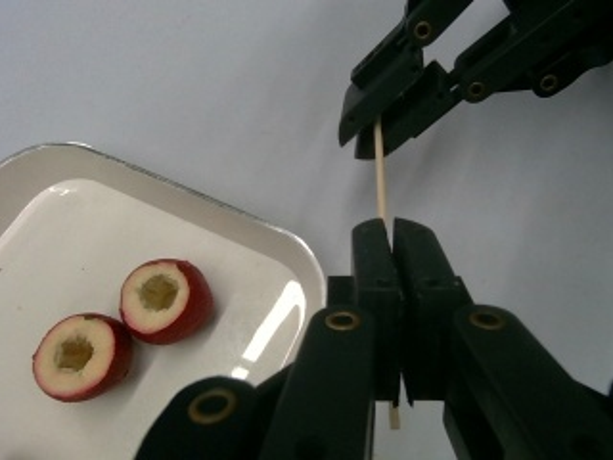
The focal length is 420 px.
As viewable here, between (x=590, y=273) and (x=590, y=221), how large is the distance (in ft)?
0.078

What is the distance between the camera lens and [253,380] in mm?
156

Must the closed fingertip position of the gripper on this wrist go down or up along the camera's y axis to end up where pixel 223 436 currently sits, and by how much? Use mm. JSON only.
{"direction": "down", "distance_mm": 18}

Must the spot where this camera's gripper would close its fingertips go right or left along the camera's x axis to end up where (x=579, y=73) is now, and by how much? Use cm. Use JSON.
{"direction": "right", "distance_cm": 6.8}

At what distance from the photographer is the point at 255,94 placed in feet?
0.689

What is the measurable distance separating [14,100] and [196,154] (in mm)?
99

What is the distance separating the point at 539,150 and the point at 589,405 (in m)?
0.165

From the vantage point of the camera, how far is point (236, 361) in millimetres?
159

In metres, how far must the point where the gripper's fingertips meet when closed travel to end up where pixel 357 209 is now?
0.071

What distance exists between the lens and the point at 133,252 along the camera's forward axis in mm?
180

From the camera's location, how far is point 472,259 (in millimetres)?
168

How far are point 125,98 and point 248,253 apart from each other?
108 millimetres

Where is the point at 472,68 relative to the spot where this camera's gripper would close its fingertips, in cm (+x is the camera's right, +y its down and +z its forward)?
(3.4, -6.1, 2.0)

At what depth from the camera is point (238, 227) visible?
17.0cm

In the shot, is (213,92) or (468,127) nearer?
(468,127)

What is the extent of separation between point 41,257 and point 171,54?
4.66 inches

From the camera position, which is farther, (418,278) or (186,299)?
(186,299)

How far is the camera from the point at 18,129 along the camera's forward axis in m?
0.212

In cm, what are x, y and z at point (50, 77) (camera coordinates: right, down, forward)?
(-13.0, -7.8, 22.4)

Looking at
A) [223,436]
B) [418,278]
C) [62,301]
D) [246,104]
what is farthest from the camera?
[246,104]

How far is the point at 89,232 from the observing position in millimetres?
185

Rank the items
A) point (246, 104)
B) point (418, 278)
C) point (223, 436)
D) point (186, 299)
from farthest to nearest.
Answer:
point (246, 104) → point (186, 299) → point (418, 278) → point (223, 436)

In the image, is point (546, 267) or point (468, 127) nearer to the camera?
point (546, 267)

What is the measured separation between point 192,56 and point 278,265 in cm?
12.6

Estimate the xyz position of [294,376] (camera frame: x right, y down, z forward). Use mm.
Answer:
(-2, 21, 59)

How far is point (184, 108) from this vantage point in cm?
21.0

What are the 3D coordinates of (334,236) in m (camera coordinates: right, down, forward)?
(0.012, 0.003, 0.178)
